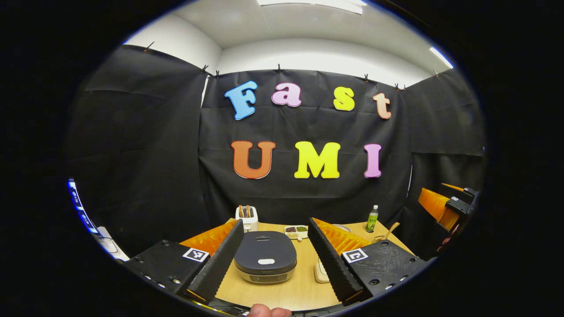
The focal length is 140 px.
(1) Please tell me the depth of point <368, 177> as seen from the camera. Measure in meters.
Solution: It's 0.879m away.
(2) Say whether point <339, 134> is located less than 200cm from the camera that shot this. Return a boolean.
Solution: true
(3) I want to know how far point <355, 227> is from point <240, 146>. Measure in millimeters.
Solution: Estimated: 989mm.
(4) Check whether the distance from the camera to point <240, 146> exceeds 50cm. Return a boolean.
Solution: true
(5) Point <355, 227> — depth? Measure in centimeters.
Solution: Looks like 71.3cm.
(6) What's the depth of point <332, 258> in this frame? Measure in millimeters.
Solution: About 68mm from the camera.
